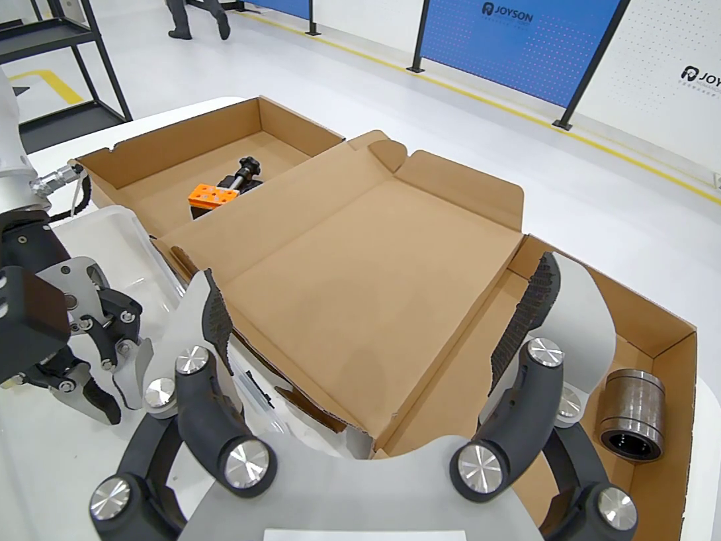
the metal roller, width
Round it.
2 in

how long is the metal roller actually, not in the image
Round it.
3 in

